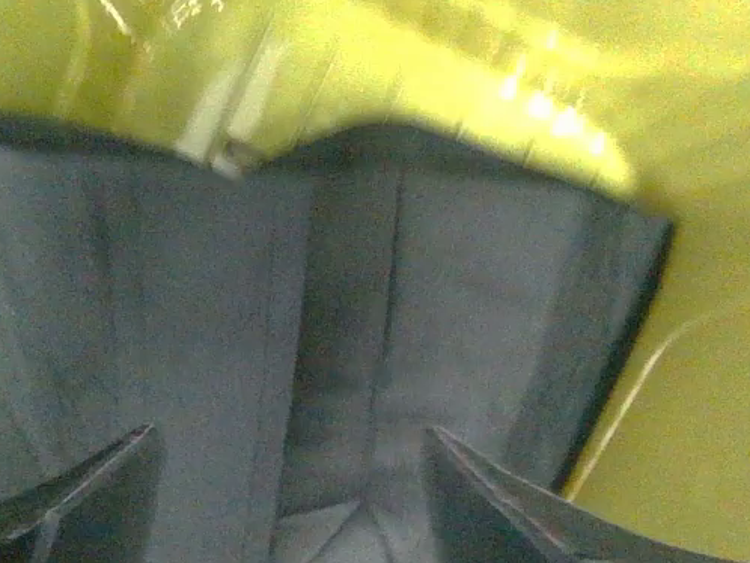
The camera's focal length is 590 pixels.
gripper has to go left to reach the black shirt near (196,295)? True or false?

True

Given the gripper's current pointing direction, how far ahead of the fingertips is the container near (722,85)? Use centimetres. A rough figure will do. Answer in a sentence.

Moving straight along its axis, the tool tip reaches the level of the container near (722,85) after 10 cm.

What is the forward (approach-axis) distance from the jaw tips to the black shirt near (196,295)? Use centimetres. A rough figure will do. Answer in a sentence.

To be level with the black shirt near (196,295), the gripper must still advance 5 cm.

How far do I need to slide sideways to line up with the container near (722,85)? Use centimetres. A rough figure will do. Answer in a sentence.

Centering the tool tip on the container near (722,85) calls for a sideways translation of 14 cm right.

